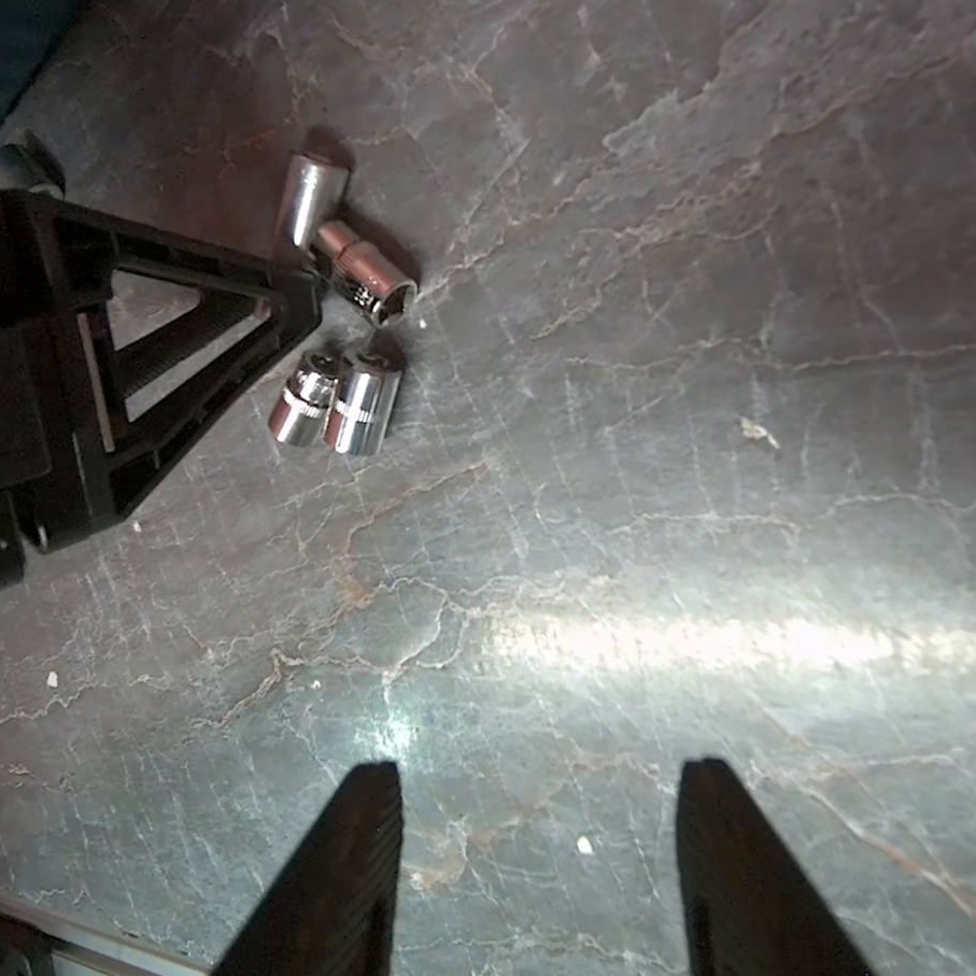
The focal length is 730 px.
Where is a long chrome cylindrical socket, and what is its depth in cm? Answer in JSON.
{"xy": [358, 422], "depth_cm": 20.8}
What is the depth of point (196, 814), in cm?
29.2
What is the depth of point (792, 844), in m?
0.184
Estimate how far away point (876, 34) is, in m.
0.151
